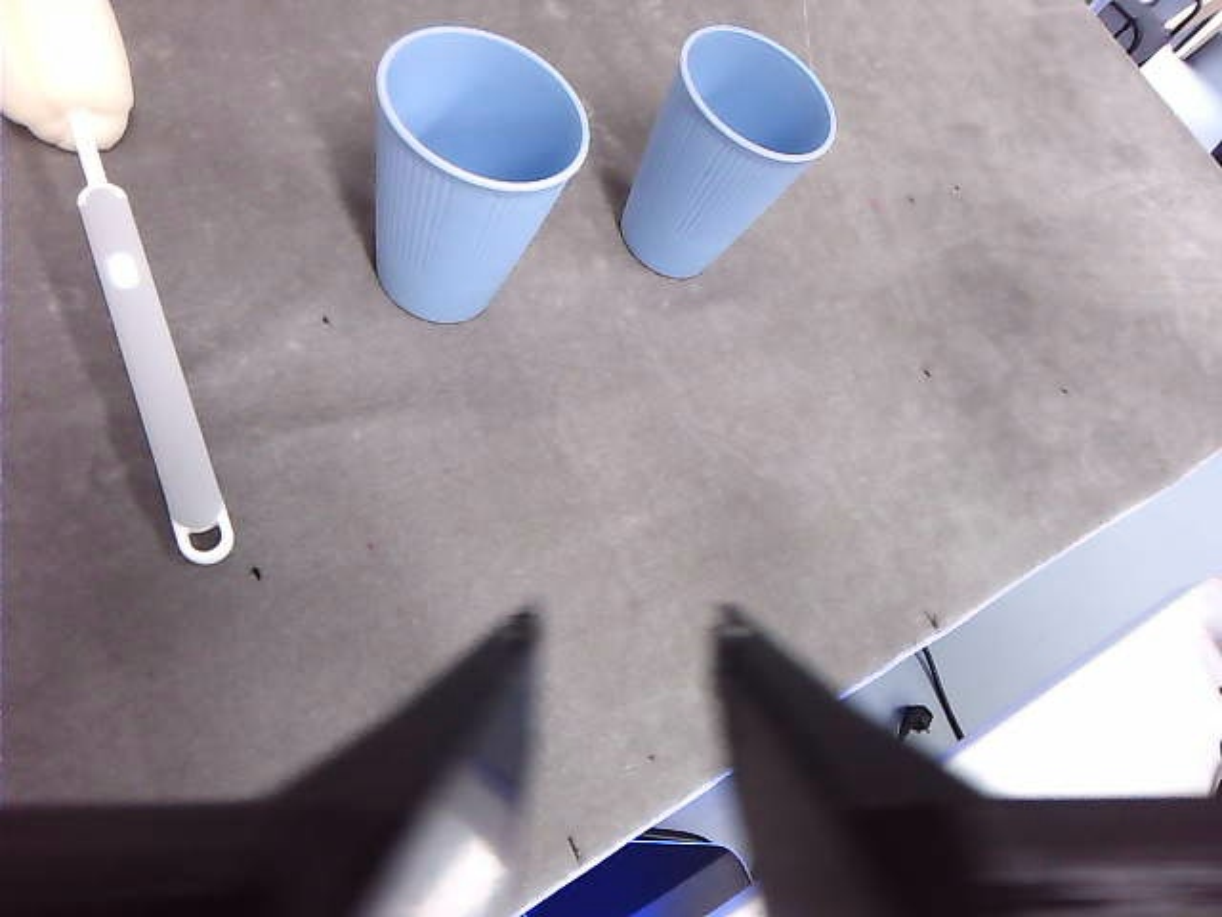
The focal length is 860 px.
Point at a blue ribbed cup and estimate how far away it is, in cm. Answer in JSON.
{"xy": [728, 151], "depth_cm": 38.5}
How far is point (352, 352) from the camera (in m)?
0.389
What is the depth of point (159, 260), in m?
0.374
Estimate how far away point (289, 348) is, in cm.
37.8
